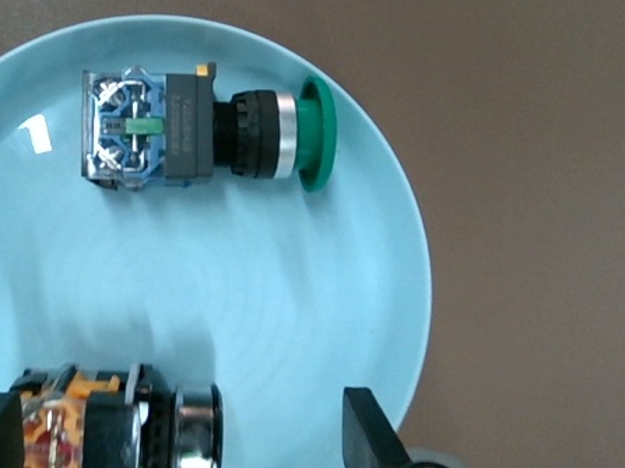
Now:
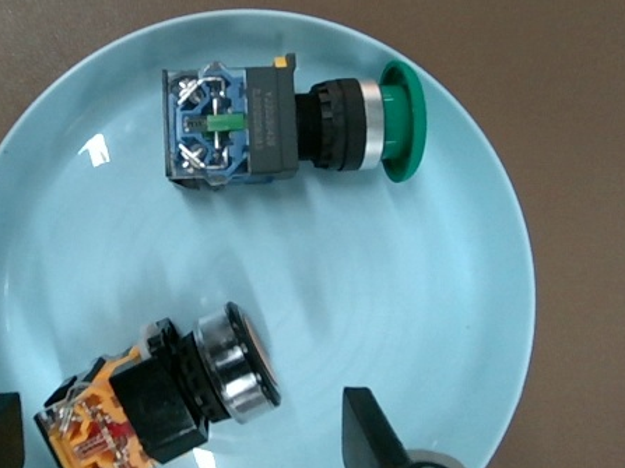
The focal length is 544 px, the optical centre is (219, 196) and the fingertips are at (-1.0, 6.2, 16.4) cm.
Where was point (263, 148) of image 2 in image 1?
[179, 154]
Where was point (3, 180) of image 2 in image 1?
out of view
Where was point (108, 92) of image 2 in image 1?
[32, 87]
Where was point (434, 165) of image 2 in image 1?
[346, 176]
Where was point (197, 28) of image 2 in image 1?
[124, 30]
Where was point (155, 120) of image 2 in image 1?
[77, 119]
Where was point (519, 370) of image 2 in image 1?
[415, 368]
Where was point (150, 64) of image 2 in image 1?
[76, 62]
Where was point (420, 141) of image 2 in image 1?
[329, 155]
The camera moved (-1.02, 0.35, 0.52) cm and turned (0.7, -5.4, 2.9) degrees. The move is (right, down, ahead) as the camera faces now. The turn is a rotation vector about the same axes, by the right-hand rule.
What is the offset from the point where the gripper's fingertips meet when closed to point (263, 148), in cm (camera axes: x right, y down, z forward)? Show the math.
Same point in image 1: (179, 154)
Lens distortion: small
Without the rotation = (179, 154) rotated by (-0.7, 5.4, -2.9) degrees = (228, 162)
Parallax in x = 228 - 263 = -35 px
Pixels from centre = 228 - 219 = 9 px
Depth = (focal length · move right - pixels from centre · move ahead) / parallax = (544 · (-1.02) - 9 · 0.52) / (-35) = (-554.88 - 4.68) / (-35) = -559.56 / (-35) = 16.0 cm
Right of the camera = (x - centre x) · depth / focal length = (263 - 219) · 16.0 / 544 = 1.3 cm
Down from the camera = (y - centre y) · depth / focal length = (148 - 196) · 16.0 / 544 = -1.4 cm
Offset = (right, down, depth) - fingertips = (1.3, -1.4, 16.0) - (-1.0, 6.2, 16.4) = (2.3, -7.6, -0.4) cm
Between the fingers? no
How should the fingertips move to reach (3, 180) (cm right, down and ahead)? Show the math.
Same point in image 1: out of view, so can't triangulate
Estimated depth ≈ 17.1 cm
Right of the camera = (x - centre x) · depth / focal length = (3 - 219) · 17.1 / 544 = -6.8 cm
Down from the camera = (y - centre y) · depth / focal length = (180 - 196) · 17.1 / 544 = -0.5 cm
Offset = (right, down, depth) - fingertips = (-6.8, -0.5, 17.1) - (-1.0, 6.2, 16.4) = (-5.8, -6.7, 0.7) cm
Between the fingers? no
